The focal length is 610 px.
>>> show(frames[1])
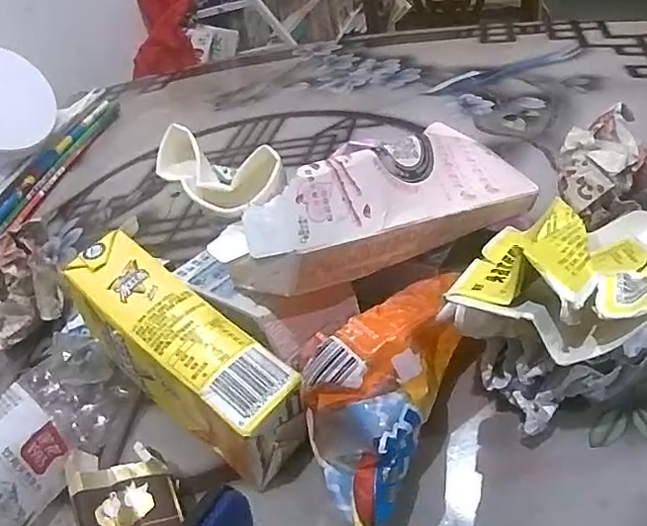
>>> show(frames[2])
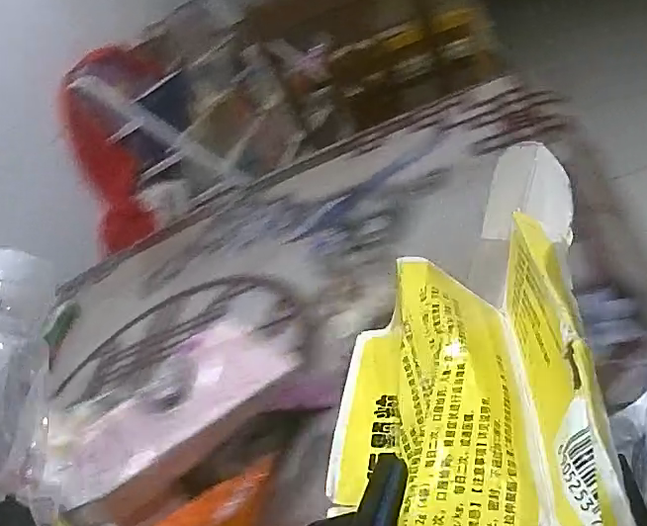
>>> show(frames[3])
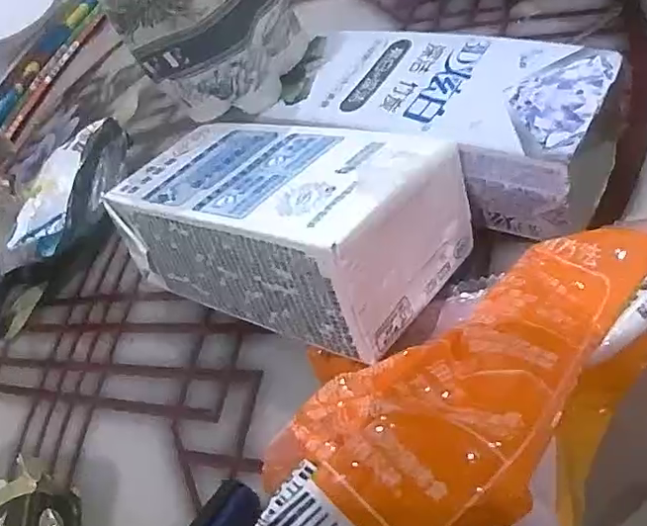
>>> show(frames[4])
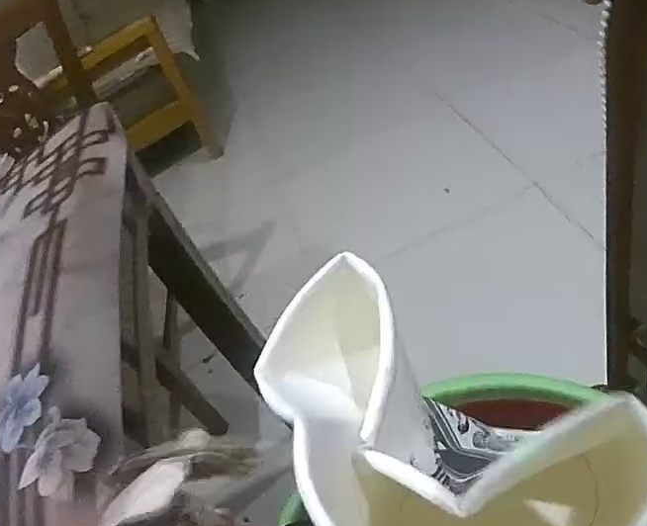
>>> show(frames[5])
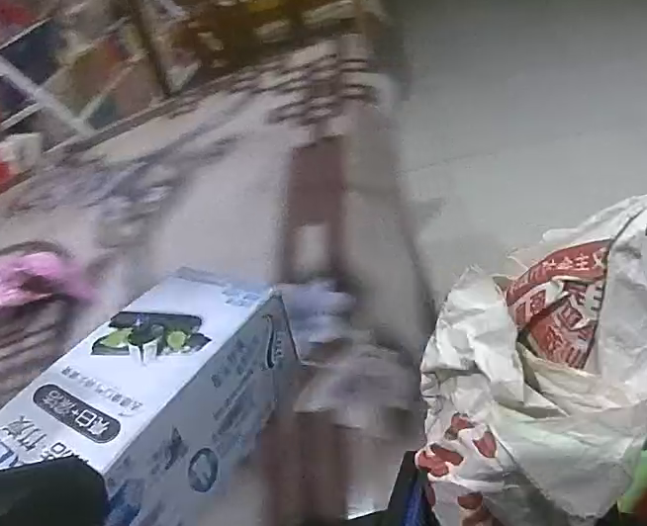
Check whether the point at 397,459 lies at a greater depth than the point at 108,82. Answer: no
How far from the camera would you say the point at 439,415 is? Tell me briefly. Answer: I'd say 10.0 cm.
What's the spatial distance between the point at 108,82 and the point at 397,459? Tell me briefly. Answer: Just about 148.0 cm.
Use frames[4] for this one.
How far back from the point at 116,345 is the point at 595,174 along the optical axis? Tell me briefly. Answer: 96.4 cm, approximately.
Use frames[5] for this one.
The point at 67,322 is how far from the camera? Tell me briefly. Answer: It's 44.5 cm away.
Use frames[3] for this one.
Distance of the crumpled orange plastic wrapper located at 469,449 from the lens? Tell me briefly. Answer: Roughly 7.4 cm.
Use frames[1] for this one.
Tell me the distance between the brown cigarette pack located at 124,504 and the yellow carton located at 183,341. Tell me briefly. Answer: It's about 7.7 cm.
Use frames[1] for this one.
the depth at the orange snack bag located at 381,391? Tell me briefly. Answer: Approximately 21.8 cm.
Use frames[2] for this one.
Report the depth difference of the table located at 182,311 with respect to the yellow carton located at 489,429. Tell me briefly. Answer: Around 55.0 cm, I think.
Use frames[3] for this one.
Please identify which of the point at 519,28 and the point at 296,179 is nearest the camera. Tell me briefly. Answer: Pretty sure it's the point at 296,179.
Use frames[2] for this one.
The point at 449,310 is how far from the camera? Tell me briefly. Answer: About 13.4 cm from the camera.
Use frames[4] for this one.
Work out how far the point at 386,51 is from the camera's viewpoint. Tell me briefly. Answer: Looks like 232.9 cm.
